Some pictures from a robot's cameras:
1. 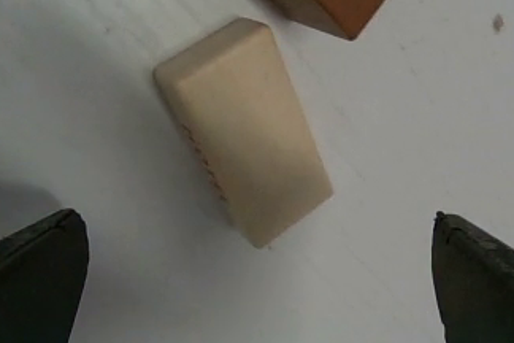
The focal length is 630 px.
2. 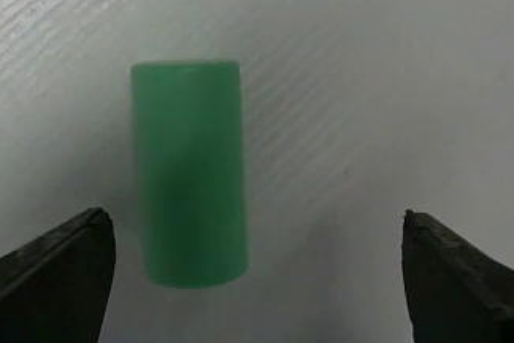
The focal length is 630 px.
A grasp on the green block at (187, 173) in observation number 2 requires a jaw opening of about one inch.
